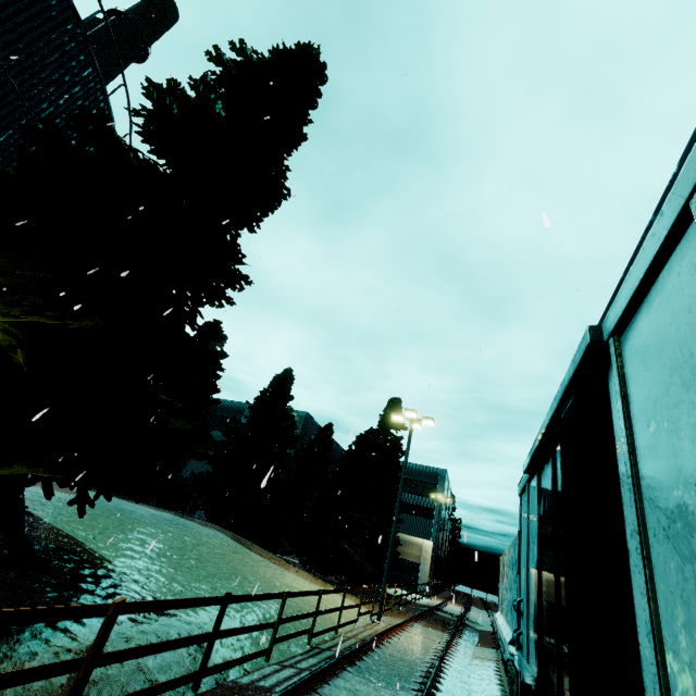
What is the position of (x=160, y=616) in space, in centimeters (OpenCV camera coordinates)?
(-377, 539, 700)

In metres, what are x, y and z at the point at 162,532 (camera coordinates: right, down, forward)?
(-7.63, 7.58, 14.31)

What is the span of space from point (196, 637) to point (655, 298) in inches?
311

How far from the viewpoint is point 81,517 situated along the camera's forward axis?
20.2 feet

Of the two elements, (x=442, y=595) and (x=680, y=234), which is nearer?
(x=680, y=234)

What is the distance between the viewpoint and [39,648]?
4.67 meters

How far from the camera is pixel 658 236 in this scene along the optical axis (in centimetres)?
212

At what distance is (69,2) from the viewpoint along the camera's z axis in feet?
32.0

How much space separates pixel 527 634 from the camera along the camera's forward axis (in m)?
5.90

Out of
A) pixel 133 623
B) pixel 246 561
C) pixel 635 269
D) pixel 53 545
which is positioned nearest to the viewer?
pixel 635 269

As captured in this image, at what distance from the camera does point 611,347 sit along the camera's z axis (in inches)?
112

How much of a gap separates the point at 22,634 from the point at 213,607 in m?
4.78

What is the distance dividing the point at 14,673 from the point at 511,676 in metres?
10.6

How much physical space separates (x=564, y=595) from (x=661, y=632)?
8.00 ft

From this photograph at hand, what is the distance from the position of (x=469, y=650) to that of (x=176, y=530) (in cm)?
1438

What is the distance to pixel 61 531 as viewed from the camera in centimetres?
943

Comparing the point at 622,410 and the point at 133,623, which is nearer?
the point at 622,410

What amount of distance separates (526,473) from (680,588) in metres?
5.38

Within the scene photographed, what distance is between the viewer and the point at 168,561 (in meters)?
10.8

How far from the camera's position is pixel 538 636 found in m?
4.89

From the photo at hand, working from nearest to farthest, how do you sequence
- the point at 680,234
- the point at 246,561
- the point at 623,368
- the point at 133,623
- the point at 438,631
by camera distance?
the point at 680,234, the point at 623,368, the point at 133,623, the point at 246,561, the point at 438,631

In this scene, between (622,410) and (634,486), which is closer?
(634,486)

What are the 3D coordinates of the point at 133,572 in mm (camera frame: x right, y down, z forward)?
(-5376, 5621, 8711)
